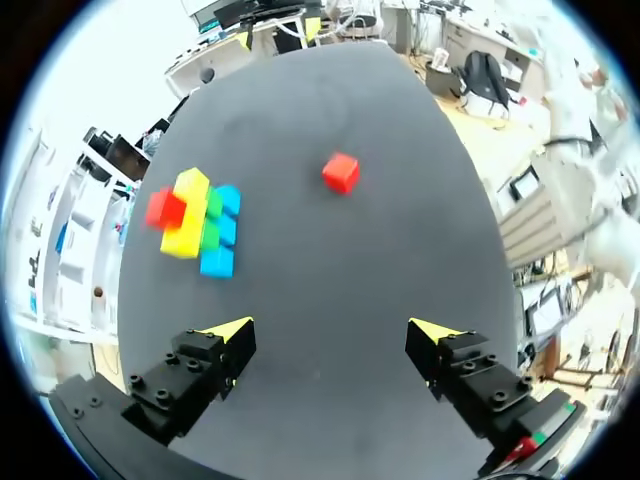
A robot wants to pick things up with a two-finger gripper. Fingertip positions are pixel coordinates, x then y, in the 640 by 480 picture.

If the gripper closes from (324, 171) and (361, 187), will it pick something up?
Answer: Yes

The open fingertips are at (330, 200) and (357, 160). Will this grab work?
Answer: Yes

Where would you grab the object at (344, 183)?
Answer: [[322, 165], [367, 190]]

